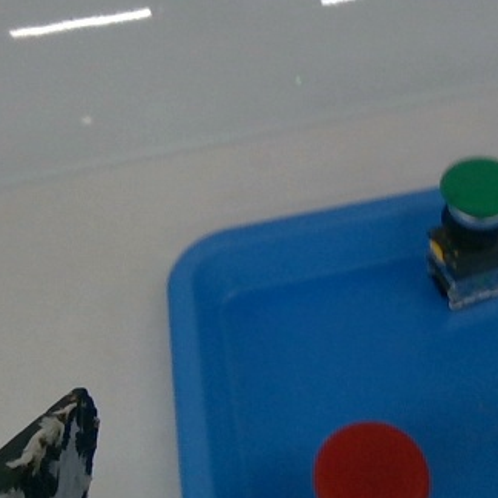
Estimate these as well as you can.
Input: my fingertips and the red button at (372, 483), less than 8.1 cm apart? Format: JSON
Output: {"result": false}
